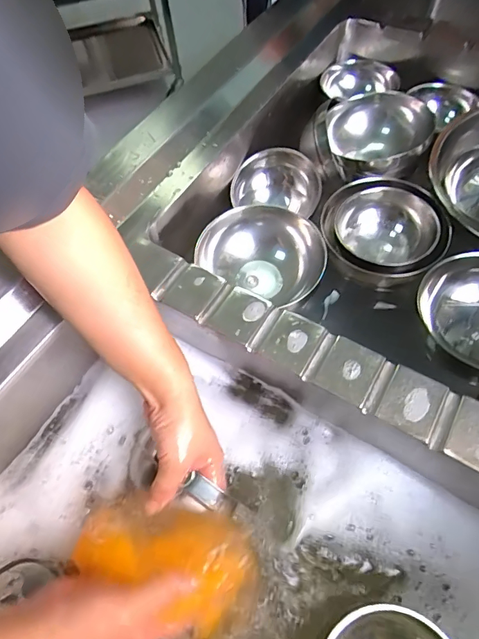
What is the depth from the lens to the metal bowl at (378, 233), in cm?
51.9
